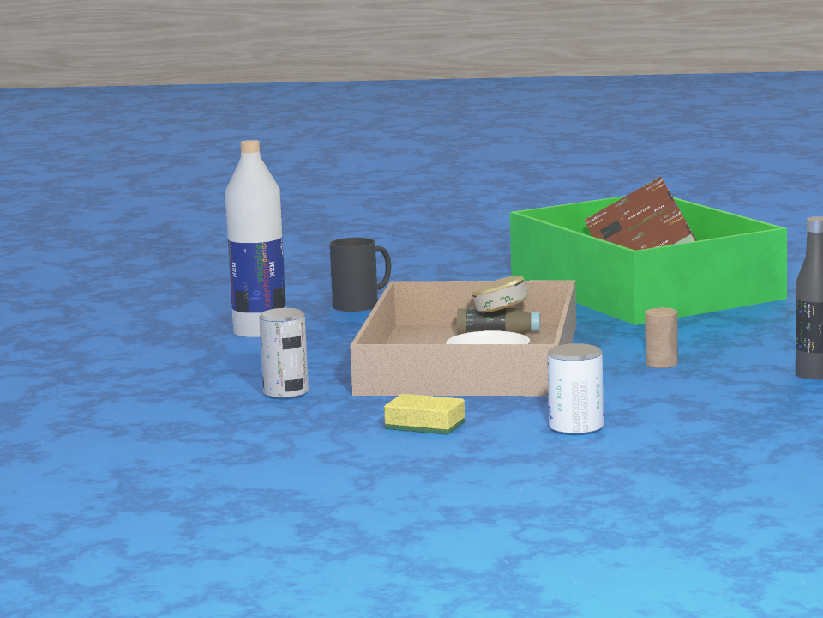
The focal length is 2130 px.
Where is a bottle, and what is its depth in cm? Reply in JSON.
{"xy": [497, 321], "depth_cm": 335.5}
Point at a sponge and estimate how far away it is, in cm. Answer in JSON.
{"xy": [424, 414], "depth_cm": 289.5}
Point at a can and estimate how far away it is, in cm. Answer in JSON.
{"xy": [284, 353], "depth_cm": 306.4}
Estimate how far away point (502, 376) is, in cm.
305.4
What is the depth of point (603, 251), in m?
3.48
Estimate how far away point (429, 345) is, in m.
3.06
